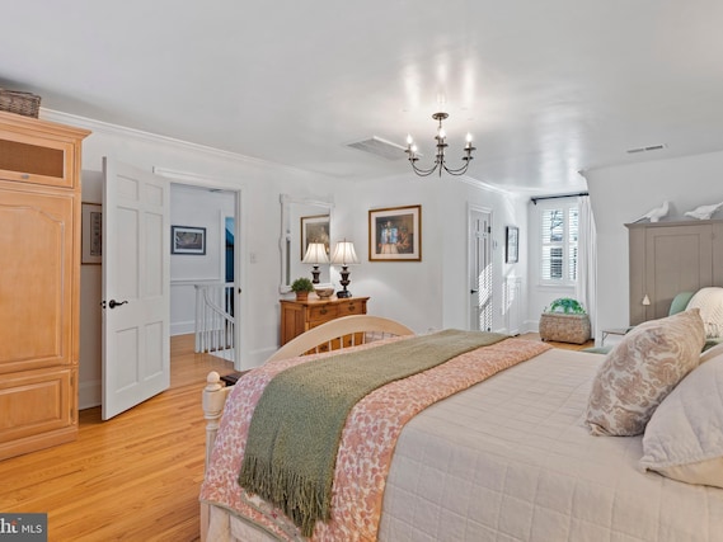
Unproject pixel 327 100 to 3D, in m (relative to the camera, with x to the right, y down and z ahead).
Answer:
(-0.24, -1.18, 3.05)

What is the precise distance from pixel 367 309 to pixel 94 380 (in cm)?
329

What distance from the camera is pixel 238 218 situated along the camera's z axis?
15.3 ft

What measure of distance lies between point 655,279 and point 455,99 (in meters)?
2.97

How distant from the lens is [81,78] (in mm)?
2702

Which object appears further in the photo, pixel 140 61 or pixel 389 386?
pixel 140 61

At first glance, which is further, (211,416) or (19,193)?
(19,193)

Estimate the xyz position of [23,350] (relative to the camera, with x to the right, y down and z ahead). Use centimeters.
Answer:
(-208, 49, 273)

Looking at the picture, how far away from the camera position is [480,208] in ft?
20.1

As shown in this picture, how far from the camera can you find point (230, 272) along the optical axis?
7771 millimetres

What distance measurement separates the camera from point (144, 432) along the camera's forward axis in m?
3.09

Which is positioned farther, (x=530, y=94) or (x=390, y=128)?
(x=390, y=128)

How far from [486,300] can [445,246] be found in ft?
4.42

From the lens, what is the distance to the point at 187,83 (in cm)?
277

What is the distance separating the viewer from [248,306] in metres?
4.74

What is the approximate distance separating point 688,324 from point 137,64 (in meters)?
2.90

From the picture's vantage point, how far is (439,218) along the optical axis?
5443mm

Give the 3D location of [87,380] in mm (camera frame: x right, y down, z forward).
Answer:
(-2227, 887, 3594)

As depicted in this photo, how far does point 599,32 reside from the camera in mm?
2135

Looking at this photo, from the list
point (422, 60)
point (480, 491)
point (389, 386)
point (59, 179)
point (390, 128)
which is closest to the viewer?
point (480, 491)

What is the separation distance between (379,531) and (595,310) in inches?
241

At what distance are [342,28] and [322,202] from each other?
3.44 m

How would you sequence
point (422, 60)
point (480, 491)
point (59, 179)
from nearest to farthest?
point (480, 491)
point (422, 60)
point (59, 179)
